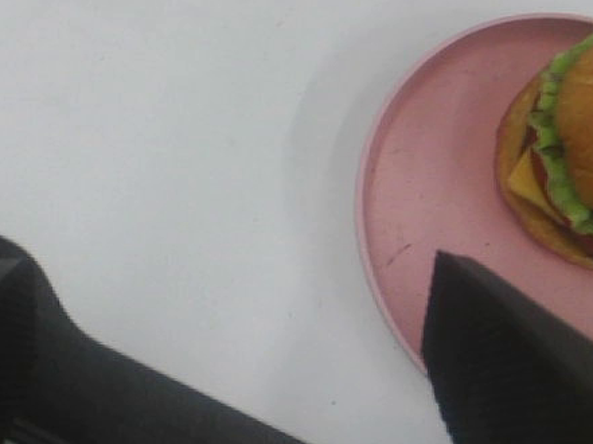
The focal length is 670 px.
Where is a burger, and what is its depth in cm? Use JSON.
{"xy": [578, 133], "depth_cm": 28.7}
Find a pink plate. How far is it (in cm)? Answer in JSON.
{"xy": [426, 190], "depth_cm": 35.1}
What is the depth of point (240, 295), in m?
0.34
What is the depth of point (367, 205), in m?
0.34
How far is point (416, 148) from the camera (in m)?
0.36
